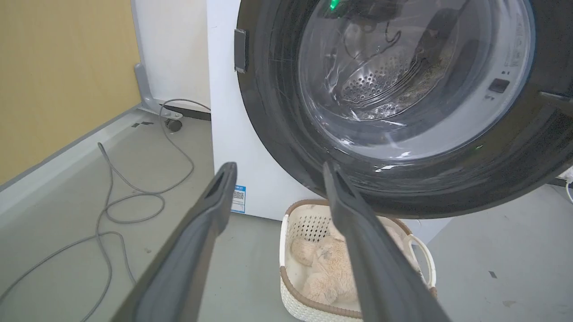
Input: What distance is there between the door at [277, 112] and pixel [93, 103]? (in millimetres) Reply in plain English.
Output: The door at [277, 112] and pixel [93, 103] are 765 millimetres apart.
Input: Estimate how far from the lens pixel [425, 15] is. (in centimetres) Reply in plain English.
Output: Pixel [425, 15] has a depth from the camera of 34.3 centimetres.
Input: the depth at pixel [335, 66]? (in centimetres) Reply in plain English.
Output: The camera is separated from pixel [335, 66] by 41.1 centimetres.
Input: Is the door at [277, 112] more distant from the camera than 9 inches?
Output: Yes
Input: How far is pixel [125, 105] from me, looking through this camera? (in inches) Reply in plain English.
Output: Pixel [125, 105] appears at a camera distance of 35.2 inches.
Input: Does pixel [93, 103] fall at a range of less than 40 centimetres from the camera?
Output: No
